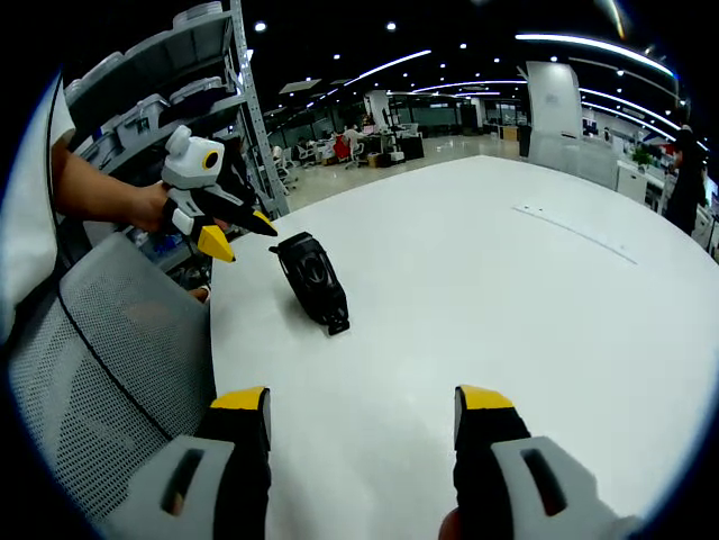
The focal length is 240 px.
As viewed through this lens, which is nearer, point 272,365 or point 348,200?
point 272,365

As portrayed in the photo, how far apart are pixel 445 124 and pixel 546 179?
615.4 centimetres

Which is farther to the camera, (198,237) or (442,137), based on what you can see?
(442,137)

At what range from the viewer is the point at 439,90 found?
189.31 inches

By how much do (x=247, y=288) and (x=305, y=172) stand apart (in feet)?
18.059

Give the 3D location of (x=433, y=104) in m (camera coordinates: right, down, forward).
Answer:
(1.837, -4.639, 4.934)

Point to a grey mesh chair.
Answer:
(108, 360)

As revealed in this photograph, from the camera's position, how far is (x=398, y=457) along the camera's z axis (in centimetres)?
13.2

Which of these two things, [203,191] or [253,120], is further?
[253,120]

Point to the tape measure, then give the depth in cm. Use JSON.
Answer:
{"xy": [314, 276], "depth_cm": 23.1}

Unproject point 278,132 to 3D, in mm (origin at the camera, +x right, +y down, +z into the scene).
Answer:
(-2293, -3849, 5156)

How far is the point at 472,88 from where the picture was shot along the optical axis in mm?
4536

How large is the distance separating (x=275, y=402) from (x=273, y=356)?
0.057m

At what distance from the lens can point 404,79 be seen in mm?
4639

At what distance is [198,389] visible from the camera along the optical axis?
0.193 metres

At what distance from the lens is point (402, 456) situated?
13.1 centimetres

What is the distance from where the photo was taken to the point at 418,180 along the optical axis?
65.9cm

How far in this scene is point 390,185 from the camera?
65.9 centimetres

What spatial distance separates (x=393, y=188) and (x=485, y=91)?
6.987m
